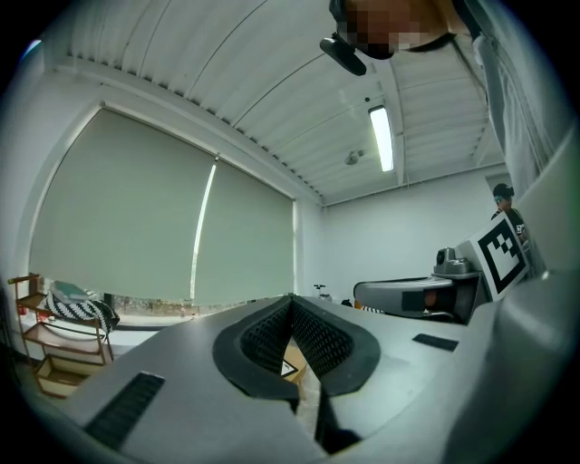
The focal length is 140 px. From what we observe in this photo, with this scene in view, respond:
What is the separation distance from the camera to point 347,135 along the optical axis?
1764mm

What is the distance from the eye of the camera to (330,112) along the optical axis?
1433 millimetres

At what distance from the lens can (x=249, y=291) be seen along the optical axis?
5.976ft

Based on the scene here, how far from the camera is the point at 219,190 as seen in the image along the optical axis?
67.05 inches

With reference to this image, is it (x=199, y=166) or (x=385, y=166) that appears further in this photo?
(x=385, y=166)

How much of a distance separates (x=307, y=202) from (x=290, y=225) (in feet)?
2.518

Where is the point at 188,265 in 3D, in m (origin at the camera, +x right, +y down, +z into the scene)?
(-1.094, 0.397, 1.272)

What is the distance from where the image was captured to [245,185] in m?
2.057

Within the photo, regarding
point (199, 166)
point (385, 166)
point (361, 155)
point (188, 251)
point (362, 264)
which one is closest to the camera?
point (188, 251)

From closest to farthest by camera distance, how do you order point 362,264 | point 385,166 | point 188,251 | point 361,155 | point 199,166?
point 188,251 < point 199,166 < point 385,166 < point 361,155 < point 362,264

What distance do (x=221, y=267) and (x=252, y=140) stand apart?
1932 millimetres

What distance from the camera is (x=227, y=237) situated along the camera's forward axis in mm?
1712

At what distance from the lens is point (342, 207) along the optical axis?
348.3cm

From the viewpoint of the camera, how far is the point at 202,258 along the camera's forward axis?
140.8cm

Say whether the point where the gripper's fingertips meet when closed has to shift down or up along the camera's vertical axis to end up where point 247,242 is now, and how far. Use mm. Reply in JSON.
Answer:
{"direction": "down", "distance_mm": 134}

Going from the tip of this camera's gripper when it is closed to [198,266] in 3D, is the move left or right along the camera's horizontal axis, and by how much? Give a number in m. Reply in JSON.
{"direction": "left", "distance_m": 1.038}

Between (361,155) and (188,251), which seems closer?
(188,251)

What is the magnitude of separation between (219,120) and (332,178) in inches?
92.70

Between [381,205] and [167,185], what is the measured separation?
3.953 metres

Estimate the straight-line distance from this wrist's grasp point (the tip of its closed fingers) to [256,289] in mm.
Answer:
2063

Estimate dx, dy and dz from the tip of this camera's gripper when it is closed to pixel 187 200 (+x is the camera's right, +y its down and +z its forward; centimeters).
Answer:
(-118.9, -38.9, 124.1)

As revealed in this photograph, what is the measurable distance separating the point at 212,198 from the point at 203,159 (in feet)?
1.817

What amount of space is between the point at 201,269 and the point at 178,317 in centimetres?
66.0

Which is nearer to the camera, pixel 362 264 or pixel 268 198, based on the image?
pixel 268 198

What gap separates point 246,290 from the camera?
1780mm

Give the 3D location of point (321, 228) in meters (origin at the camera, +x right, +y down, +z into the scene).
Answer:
(0.831, -0.022, 3.501)

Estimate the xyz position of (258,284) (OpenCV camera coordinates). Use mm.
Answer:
(-465, 830, 1971)
